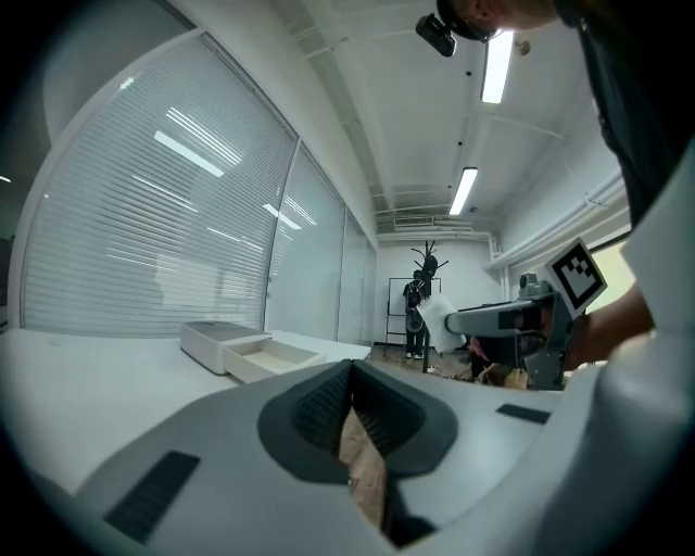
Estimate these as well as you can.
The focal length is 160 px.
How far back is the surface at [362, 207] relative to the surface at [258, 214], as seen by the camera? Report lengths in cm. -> 191 cm.
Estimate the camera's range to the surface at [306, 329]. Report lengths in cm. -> 128 cm.
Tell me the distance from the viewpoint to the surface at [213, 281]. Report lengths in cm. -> 62 cm.
